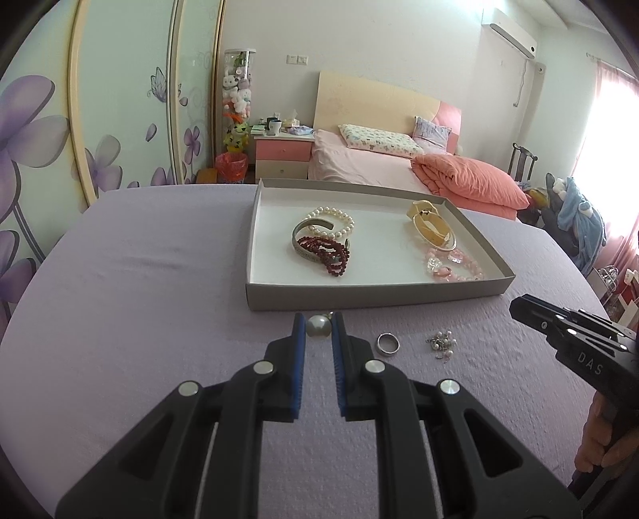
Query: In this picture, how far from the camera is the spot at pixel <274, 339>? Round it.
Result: 0.19 m from the camera.
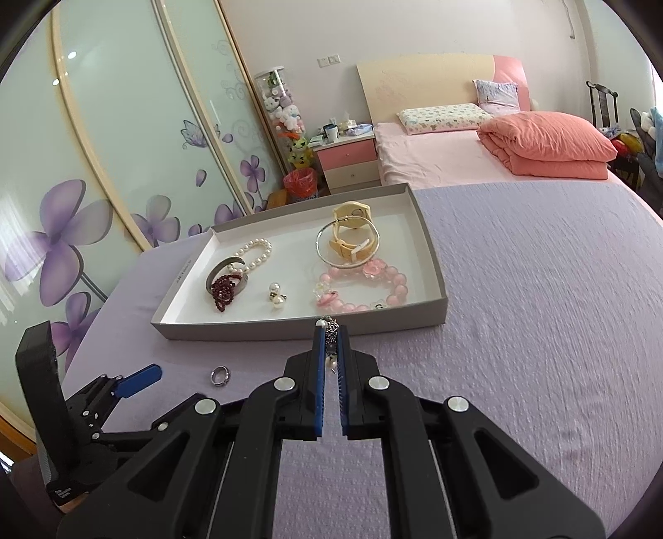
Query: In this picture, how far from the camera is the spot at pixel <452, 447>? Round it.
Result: 0.05 m from the camera.
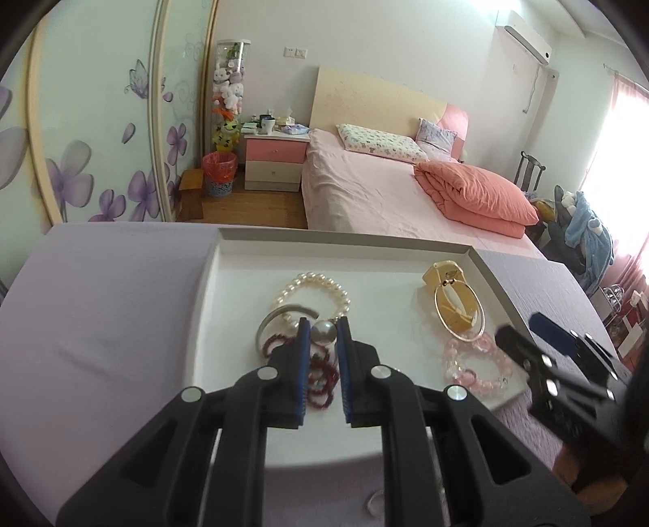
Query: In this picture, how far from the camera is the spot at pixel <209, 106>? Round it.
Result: 1.51 m from the camera.
